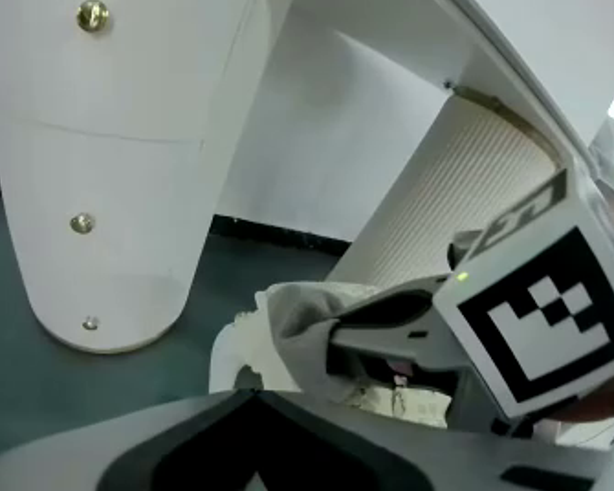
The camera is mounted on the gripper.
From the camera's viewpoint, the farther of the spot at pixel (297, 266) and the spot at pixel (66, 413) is the spot at pixel (297, 266).
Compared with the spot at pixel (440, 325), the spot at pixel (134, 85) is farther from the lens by 64 millimeters.
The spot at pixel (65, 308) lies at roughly 349 millimeters from the camera.
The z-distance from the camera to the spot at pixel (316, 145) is 866 millimeters.
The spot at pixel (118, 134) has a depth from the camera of 229 millimeters.
